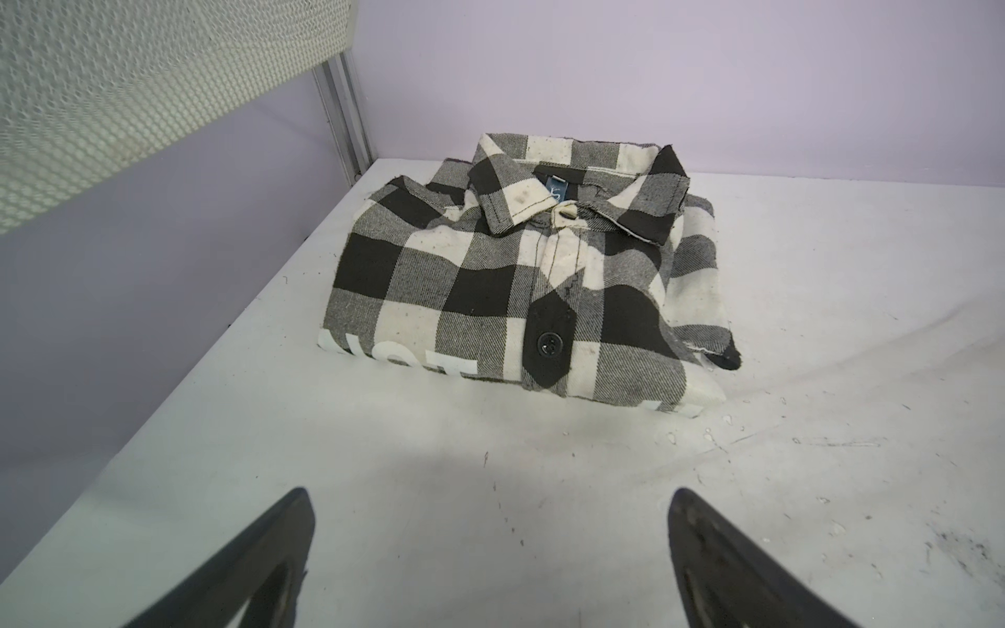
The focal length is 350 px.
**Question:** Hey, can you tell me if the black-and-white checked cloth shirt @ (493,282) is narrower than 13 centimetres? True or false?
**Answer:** false

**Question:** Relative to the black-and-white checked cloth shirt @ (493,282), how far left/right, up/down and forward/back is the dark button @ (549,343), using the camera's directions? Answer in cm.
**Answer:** 2.9 to the right, 3.2 down, 3.2 back

